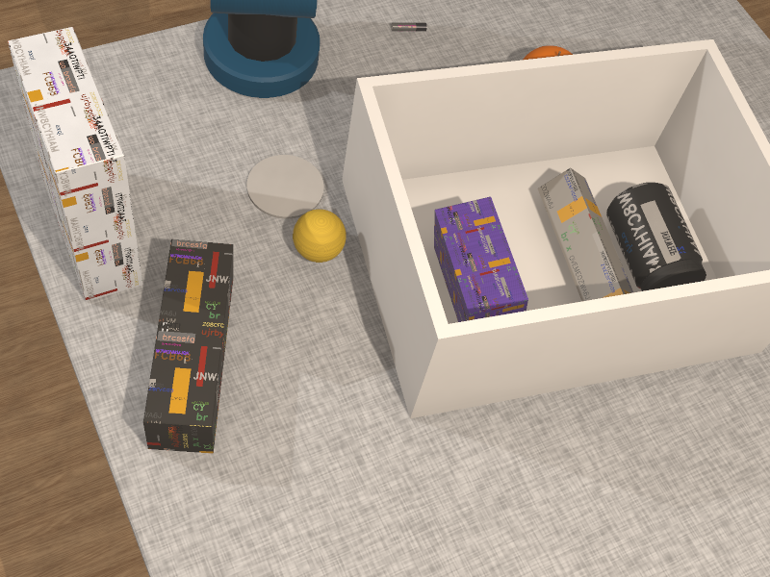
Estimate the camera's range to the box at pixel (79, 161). 0.896 metres
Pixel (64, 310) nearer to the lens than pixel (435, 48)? Yes
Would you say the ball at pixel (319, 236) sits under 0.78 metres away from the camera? No
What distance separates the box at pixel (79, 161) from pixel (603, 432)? 0.573 metres
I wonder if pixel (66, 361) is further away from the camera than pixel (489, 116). Yes
